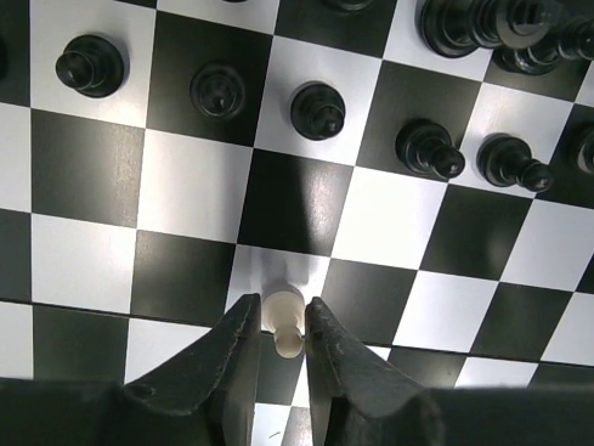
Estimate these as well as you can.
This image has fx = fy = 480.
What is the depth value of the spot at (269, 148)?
14.2 centimetres
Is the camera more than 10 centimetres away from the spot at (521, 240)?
Yep
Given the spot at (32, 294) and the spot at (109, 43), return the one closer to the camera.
The spot at (109, 43)
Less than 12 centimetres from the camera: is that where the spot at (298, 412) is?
Nope
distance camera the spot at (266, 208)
14.9 centimetres
